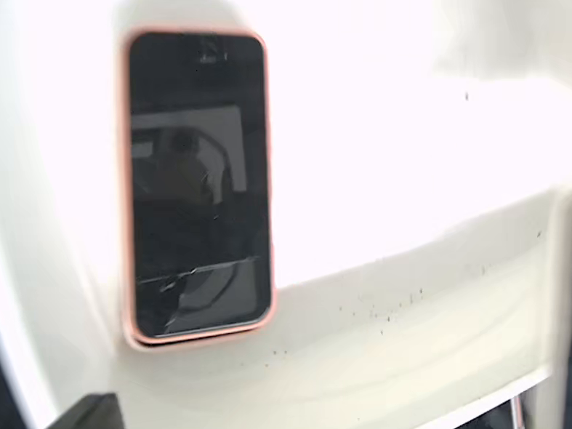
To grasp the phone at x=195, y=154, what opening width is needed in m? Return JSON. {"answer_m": 0.070}
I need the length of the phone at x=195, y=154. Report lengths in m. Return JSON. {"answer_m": 0.147}
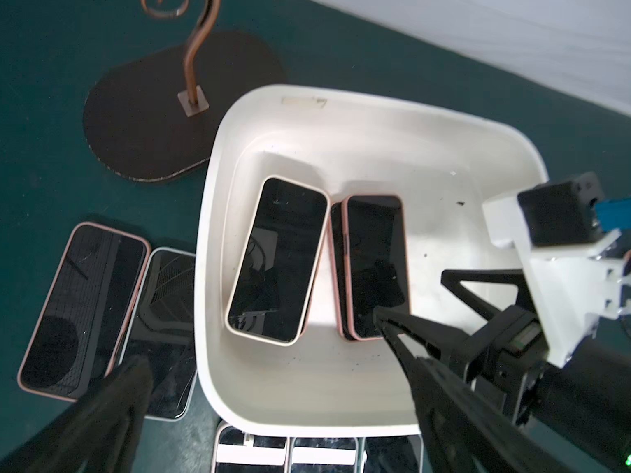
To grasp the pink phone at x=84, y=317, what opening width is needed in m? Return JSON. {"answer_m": 0.079}
